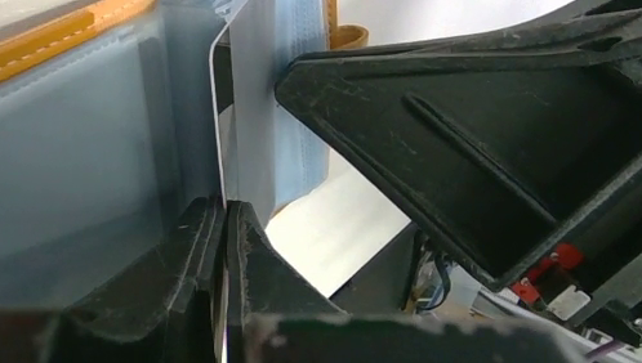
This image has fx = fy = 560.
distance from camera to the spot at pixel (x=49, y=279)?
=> 116 millimetres.
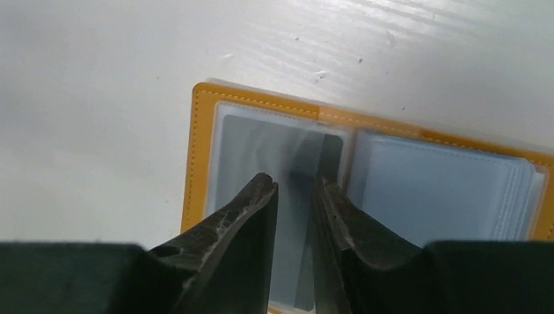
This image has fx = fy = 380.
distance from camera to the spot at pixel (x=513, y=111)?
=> 137 millimetres.
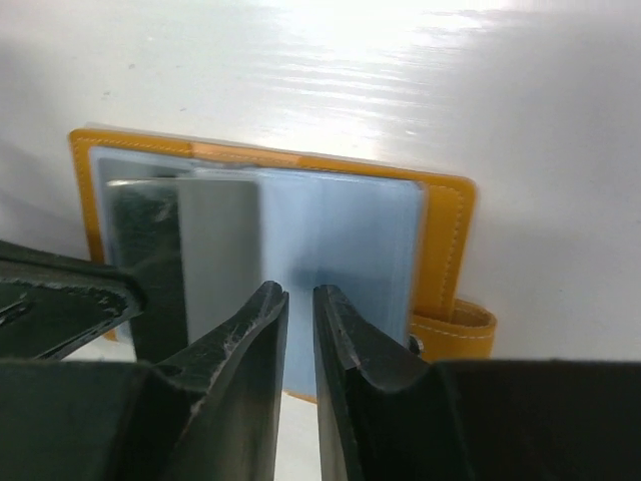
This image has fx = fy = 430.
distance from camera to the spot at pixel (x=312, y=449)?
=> 205 millimetres.
